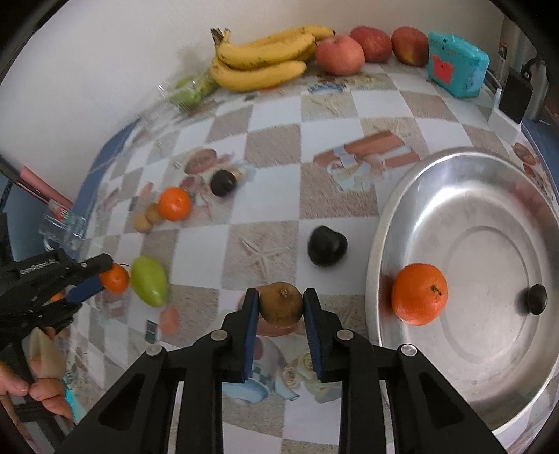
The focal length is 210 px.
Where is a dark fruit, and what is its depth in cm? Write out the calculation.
Position in the image: (327, 244)
Edges: (317, 265), (334, 230)
Apparent span = √((334 - 317)² + (265 - 230)²) = 39 px
Physical span ≈ 2.7 cm
Distance from the camera = focal length × physical span / apparent span = 210 × 2.7 / 39 = 14.5 cm
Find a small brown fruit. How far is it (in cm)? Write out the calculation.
Position in the image: (280, 298)
Edges: (278, 281), (283, 328)
Apparent span = √((283 - 278)² + (328 - 281)²) = 47 px
Physical span ≈ 2.7 cm
Distance from the camera = focal length × physical span / apparent span = 210 × 2.7 / 47 = 12.1 cm
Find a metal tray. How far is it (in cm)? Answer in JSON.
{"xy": [443, 196], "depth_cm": 13.8}
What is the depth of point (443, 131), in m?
0.162
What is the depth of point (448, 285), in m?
0.122
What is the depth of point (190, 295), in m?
0.187
